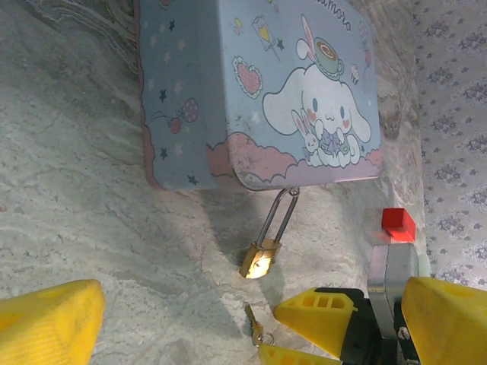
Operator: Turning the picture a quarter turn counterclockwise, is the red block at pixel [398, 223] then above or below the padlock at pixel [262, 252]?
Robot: Above.
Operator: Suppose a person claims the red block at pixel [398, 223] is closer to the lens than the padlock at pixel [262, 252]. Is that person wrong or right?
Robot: Wrong.
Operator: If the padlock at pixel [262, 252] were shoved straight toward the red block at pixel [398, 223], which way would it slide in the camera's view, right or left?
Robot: Right.
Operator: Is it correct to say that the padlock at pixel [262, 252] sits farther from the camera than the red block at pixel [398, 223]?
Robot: No.
